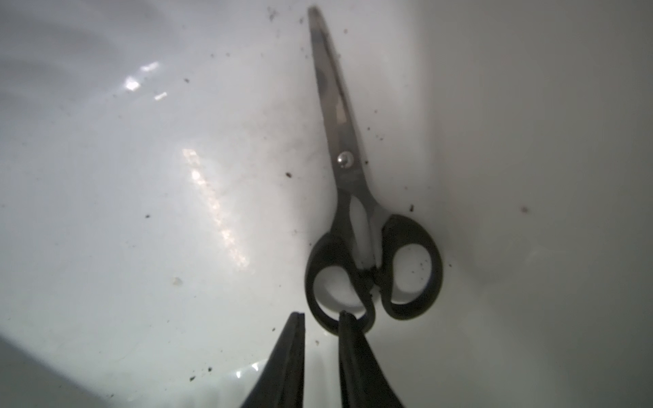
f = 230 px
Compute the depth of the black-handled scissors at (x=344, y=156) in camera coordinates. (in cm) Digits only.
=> 8.1
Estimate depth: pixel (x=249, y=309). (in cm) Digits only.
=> 10.6
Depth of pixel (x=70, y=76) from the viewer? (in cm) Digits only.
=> 6.8
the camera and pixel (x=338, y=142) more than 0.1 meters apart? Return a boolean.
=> False
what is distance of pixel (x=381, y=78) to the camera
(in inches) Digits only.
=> 2.9
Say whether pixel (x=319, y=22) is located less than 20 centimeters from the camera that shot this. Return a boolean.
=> True
